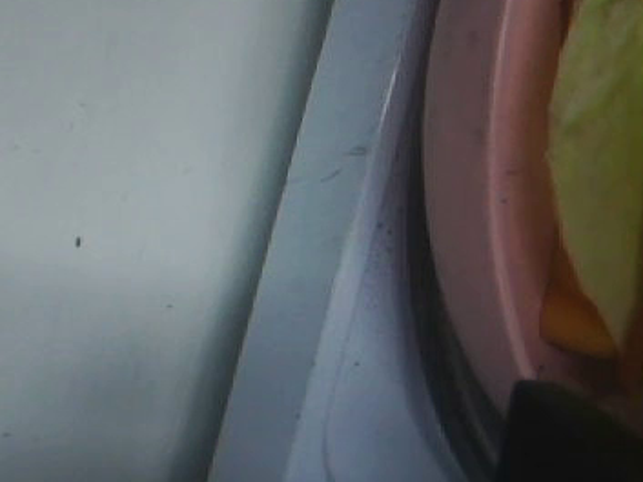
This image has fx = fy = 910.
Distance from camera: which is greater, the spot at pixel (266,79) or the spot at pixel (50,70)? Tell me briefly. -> The spot at pixel (266,79) is deeper.
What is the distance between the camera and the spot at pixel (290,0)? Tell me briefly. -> Its depth is about 250 mm.
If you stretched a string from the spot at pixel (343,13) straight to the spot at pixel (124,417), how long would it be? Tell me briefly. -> Around 120 mm.
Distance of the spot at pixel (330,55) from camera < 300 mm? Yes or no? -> yes
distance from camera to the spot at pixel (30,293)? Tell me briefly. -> The spot at pixel (30,293) sits about 218 mm away.
